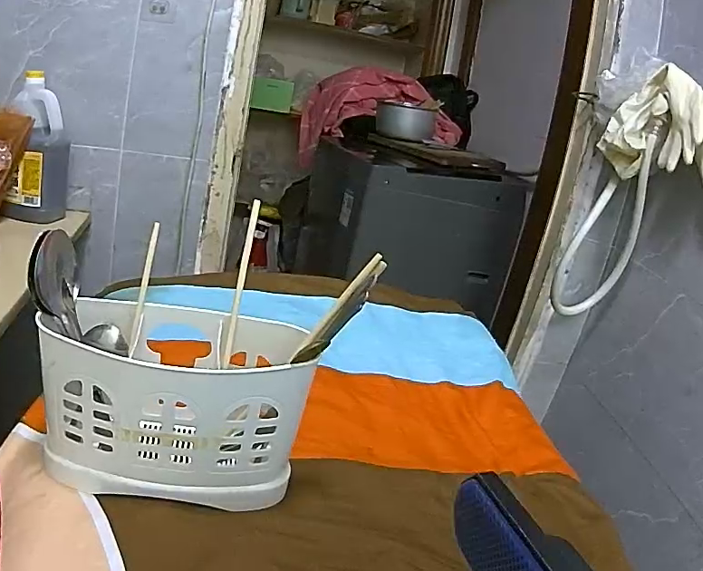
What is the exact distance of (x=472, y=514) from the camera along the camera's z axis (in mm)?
103

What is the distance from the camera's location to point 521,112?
166.6 cm

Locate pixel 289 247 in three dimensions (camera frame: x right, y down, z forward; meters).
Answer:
(-0.228, -0.139, 2.054)

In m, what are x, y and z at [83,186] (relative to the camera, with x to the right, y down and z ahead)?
(-0.470, -0.184, 0.903)

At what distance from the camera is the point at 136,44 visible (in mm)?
836

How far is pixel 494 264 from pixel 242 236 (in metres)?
1.00

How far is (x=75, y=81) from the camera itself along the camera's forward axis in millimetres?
831

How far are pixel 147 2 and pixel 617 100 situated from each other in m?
0.88

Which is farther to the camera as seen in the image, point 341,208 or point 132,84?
point 341,208

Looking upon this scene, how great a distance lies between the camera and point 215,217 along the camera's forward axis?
993mm

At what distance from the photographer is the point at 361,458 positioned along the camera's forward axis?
47.9 cm

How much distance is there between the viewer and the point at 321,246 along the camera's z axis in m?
1.70

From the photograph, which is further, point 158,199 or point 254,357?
point 158,199

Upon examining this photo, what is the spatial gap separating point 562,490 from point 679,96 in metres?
0.75

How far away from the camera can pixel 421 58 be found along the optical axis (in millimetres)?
2202

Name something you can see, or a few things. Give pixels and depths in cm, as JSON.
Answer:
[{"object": "white utensil caddy", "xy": [174, 401], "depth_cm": 32.8}]

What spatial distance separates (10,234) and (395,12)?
1922 millimetres

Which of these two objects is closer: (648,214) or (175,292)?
(175,292)
